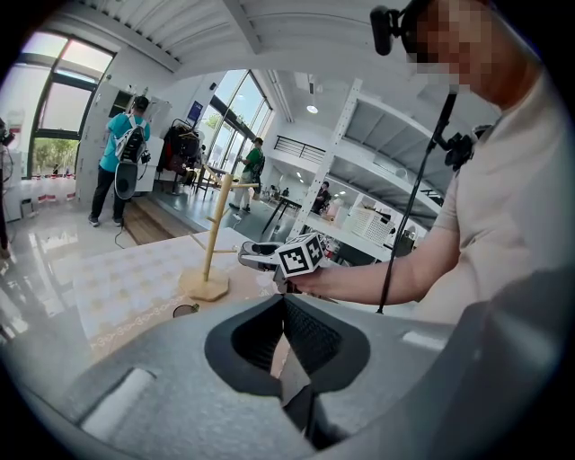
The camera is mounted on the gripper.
(1) Tell me the distance from the viewpoint to the mug tree seen at <212, 235>. Use a full sentence.
Solution: Measured from the camera, the mug tree seen at <212, 235> is 0.34 m away.
(2) Need depth of pixel <311, 162> from the camera. Use a full sentence.
Solution: Relative to the camera, pixel <311, 162> sits at a depth of 5.44 m.
(3) What depth would a depth sensor at the camera report for pixel <302, 187>? Use a full sentence.
Solution: Relative to the camera, pixel <302, 187> sits at a depth of 5.56 m.
(4) Find the real distance, not the image one, between pixel <302, 187> and the mug tree seen at <212, 235>. Use a full sentence.
Solution: The segment joining pixel <302, 187> and the mug tree seen at <212, 235> has a length of 5.58 m.
(5) Is it pixel <177, 125> or pixel <365, 258> that's closer to the camera? Use a full sentence.
Solution: Comparing how far pixel <177, 125> and pixel <365, 258> are from the camera, the nearer is pixel <365, 258>.
(6) Which object has the greater depth, pixel <321, 128> or pixel <390, 120>? Tell me briefly.
Solution: For pixel <321, 128> versus pixel <390, 120>, the deeper object is pixel <321, 128>.
(7) What's the distance from my viewpoint to pixel <316, 139>? Tell me briefly.
Solution: Pixel <316, 139> is at a depth of 5.28 m.
